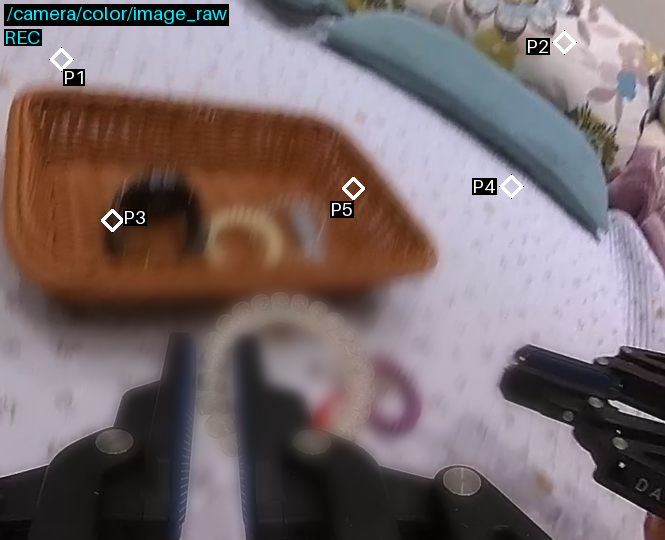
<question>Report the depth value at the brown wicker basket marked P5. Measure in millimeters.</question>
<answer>approximately 409 millimetres</answer>
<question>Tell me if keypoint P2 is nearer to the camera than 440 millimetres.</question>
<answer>no</answer>
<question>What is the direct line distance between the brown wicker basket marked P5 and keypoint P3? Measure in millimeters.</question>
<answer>approximately 216 millimetres</answer>
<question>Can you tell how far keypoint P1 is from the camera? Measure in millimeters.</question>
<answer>approximately 414 millimetres</answer>
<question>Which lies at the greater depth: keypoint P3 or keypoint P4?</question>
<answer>keypoint P4</answer>
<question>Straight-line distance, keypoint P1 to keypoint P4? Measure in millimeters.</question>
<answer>approximately 668 millimetres</answer>
